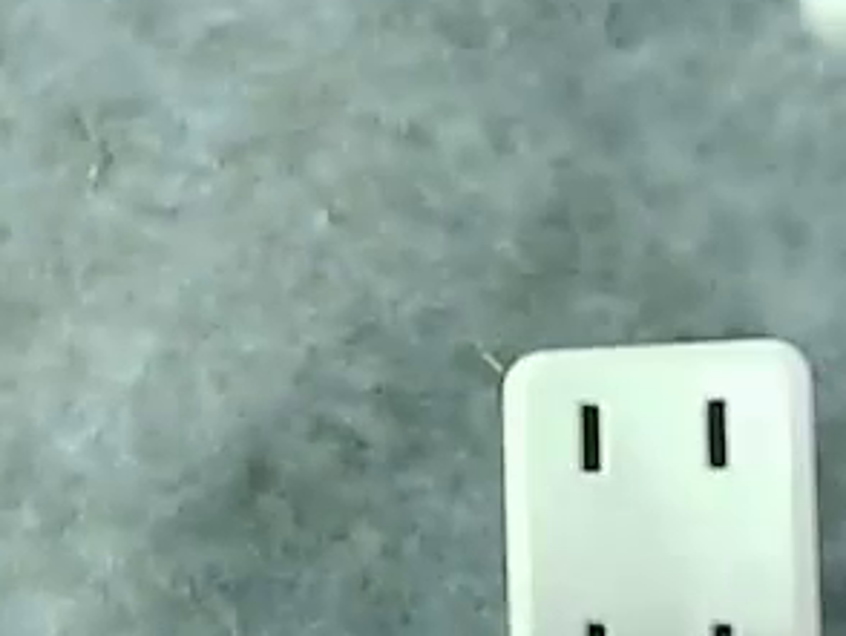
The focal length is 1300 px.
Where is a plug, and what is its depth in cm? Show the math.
Pixel: (657, 461)
Edge pixels: (511, 627), (819, 615)
Span in pixels = √((819 - 511)² + (627 - 615)²) = 308 px
Physical span ≈ 2.9 cm
Distance from the camera = focal length × physical span / span in pixels = 1300 × 2.9 / 308 = 12.2 cm
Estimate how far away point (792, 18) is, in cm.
13.3
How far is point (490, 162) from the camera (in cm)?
14.0
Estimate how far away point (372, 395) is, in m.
0.140
